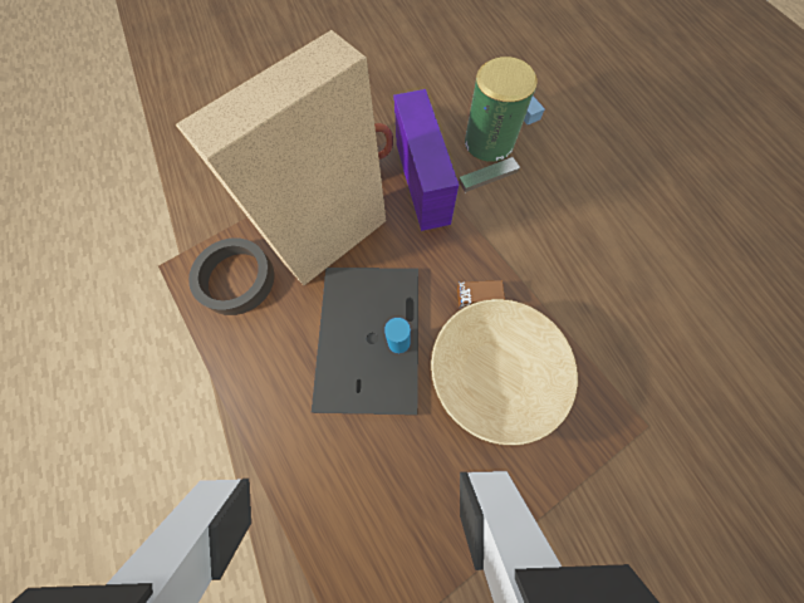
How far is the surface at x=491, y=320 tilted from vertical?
43°
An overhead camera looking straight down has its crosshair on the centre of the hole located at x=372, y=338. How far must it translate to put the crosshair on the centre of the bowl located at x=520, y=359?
149 millimetres
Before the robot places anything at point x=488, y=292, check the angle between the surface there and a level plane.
0°
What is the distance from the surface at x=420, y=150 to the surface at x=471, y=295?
187 millimetres
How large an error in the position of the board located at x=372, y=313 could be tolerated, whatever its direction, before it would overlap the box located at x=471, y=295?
50 millimetres
